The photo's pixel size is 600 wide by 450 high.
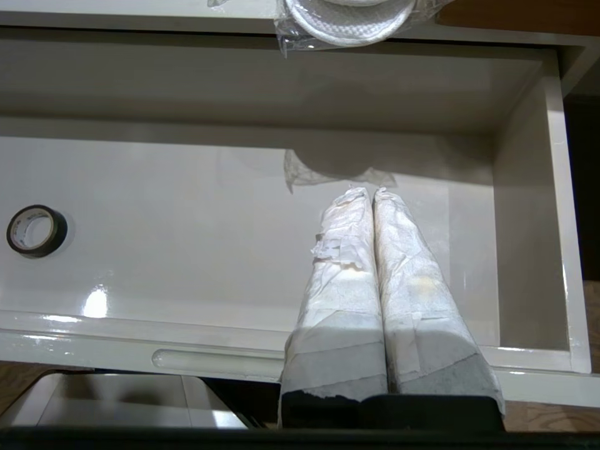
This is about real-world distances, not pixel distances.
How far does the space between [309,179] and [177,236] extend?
6.67 inches

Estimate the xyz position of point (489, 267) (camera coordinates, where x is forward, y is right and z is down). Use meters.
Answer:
(0.432, 0.212, 0.048)

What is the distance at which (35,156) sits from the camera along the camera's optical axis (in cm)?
54.1

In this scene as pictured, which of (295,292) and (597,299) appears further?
(597,299)

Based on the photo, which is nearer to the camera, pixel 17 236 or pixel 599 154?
pixel 17 236

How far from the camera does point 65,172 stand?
52.9cm

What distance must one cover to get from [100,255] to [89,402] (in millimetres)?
244

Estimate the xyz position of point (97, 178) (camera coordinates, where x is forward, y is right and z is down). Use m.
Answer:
(0.521, -0.250, -0.058)

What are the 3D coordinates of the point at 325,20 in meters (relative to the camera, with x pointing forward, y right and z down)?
(0.287, 0.019, -0.147)

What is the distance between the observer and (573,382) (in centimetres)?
26.0

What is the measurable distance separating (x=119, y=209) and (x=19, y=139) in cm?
17.9

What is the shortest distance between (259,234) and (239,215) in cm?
3.5

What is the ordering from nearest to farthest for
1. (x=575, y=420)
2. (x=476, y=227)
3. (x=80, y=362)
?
(x=80, y=362) < (x=476, y=227) < (x=575, y=420)

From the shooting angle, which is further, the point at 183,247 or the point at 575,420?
the point at 575,420

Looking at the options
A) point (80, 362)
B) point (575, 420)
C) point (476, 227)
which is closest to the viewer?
point (80, 362)

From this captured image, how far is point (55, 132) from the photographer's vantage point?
21.48 inches

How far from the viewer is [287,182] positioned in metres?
0.49

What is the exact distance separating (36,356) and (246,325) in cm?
19.3

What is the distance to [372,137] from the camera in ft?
1.60

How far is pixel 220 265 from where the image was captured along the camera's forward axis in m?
0.47

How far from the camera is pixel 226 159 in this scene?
0.51 m

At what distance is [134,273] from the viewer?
483 mm

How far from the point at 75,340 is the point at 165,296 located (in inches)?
5.88
